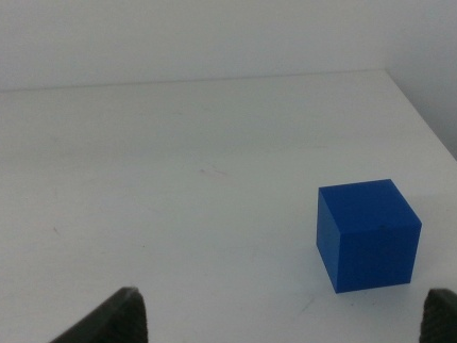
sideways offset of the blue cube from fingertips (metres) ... 0.058 to the right
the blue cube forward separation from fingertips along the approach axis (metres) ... 0.162
